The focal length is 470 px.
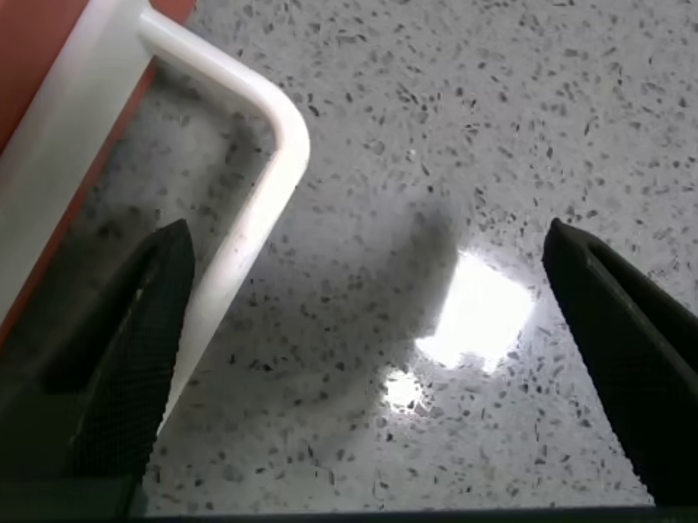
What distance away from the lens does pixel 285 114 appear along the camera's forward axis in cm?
10.8

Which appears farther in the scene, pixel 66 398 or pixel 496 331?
pixel 496 331

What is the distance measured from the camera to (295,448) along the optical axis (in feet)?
0.52

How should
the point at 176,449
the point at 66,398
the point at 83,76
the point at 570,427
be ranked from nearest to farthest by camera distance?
the point at 66,398, the point at 83,76, the point at 176,449, the point at 570,427

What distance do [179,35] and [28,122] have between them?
4.0 cm

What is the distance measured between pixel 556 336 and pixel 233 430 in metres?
0.12

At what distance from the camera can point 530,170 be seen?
0.17 metres

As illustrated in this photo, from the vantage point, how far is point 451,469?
167 mm

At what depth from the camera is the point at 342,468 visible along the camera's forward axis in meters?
0.16

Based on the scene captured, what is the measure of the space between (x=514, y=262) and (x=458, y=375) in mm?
44

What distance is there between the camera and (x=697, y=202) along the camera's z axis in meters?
0.18

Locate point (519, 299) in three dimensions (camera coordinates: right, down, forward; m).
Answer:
(0.060, 0.014, 0.168)

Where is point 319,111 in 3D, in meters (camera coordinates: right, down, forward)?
(-0.010, -0.049, 0.153)

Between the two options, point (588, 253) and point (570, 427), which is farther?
point (570, 427)

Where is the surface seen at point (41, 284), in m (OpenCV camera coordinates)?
(-0.096, 0.007, 0.142)

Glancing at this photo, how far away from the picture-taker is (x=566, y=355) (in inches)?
6.76

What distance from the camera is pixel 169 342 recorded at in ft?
0.35

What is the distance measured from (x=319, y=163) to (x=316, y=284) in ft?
0.13

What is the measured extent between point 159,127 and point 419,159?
0.279 feet

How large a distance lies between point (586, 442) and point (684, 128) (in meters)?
0.12

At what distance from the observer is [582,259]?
0.357 ft

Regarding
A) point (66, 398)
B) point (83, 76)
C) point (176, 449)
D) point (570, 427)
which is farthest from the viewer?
point (570, 427)

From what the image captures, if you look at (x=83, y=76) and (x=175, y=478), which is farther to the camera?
(x=175, y=478)
